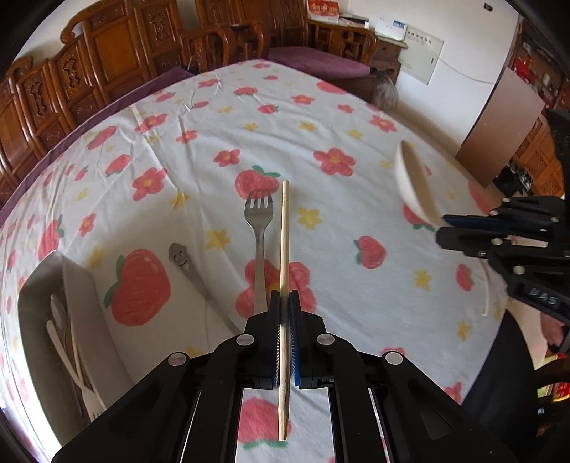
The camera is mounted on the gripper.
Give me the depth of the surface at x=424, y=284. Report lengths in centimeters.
19.1
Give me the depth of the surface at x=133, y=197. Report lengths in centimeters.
22.6
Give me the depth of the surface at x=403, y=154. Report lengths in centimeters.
11.9
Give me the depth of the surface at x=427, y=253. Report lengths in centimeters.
20.8
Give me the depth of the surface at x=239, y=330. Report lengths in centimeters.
16.7
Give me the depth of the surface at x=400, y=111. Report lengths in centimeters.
134.9
